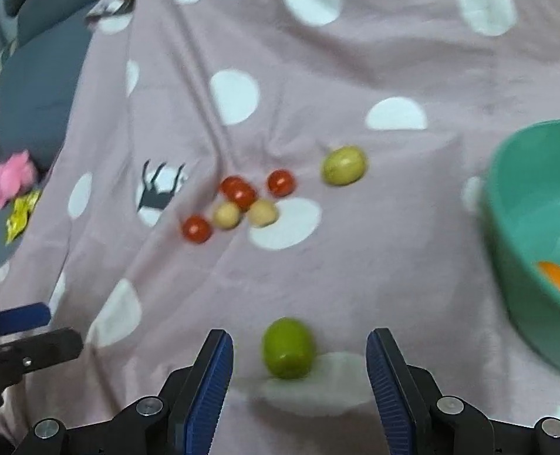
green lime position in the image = (287, 348)
